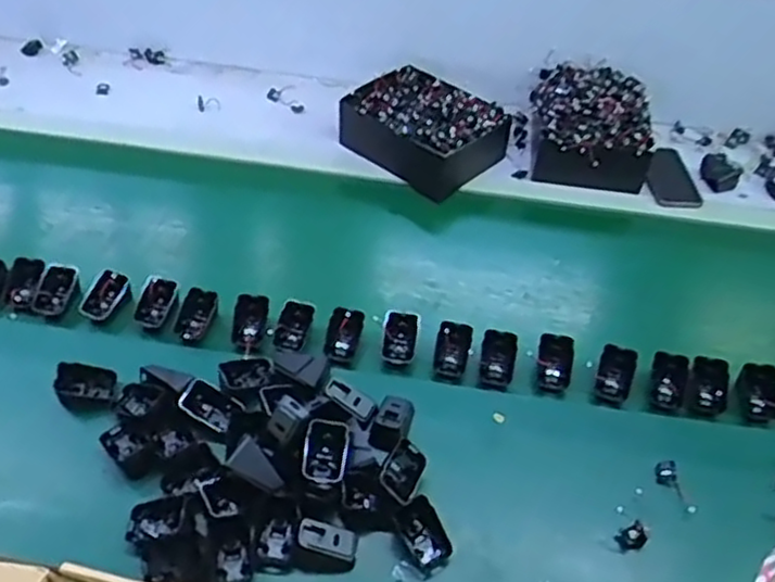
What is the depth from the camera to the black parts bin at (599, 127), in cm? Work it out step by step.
Edge pixels: (597, 64), (597, 190)
Real span across the view ≈ 21.2 cm
Apparent span = 190 − 64 = 126 px
Focal length ≈ 740 px
Distance = focal length × real span / apparent span = 740 × 21.2 / 126 = 124.5 cm
